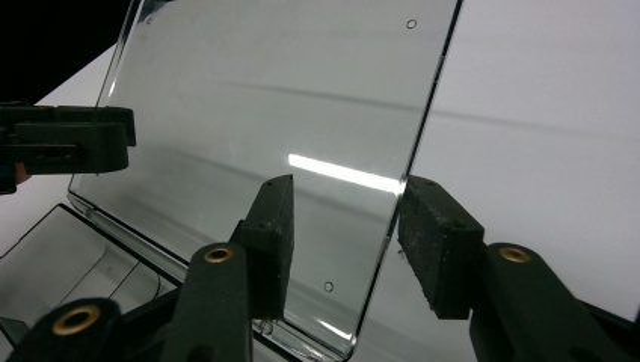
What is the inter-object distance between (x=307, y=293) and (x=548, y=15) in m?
0.26

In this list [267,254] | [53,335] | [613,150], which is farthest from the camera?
[613,150]

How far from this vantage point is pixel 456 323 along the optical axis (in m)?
0.13

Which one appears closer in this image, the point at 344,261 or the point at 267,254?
the point at 267,254

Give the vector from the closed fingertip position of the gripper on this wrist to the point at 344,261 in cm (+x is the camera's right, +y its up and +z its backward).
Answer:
(0.4, -3.4, -5.1)

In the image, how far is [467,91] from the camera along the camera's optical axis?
0.21m

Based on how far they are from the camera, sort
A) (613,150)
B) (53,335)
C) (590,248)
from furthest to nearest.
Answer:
1. (613,150)
2. (590,248)
3. (53,335)

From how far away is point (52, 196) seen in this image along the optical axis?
267 mm

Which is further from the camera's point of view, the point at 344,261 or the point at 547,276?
the point at 344,261

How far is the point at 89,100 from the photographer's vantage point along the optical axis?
1.171 ft

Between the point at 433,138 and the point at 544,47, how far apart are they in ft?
0.35

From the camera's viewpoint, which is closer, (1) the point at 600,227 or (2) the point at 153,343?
(2) the point at 153,343

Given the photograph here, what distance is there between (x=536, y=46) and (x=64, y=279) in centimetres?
33.5

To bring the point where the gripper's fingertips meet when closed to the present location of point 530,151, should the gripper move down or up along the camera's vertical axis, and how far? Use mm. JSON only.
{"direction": "up", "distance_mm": 22}

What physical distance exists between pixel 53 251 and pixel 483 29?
1.054 ft

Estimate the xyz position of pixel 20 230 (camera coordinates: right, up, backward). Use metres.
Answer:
(-0.230, -0.038, -0.251)

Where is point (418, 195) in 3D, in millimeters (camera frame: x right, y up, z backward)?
(26, -4, -87)

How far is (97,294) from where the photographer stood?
0.620ft

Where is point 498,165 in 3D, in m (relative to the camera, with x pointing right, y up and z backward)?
(0.095, 0.008, -0.173)

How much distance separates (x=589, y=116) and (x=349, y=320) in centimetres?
16.7

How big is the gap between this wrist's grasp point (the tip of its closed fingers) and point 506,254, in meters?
0.05

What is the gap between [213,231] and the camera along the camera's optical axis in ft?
0.66

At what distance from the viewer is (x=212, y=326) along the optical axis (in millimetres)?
51

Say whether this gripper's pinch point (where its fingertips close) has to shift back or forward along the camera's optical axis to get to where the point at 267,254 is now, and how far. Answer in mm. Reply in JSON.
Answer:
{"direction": "back", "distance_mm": 40}

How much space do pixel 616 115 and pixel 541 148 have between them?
0.04m

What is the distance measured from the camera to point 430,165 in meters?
0.18

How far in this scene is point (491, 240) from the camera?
0.491 ft
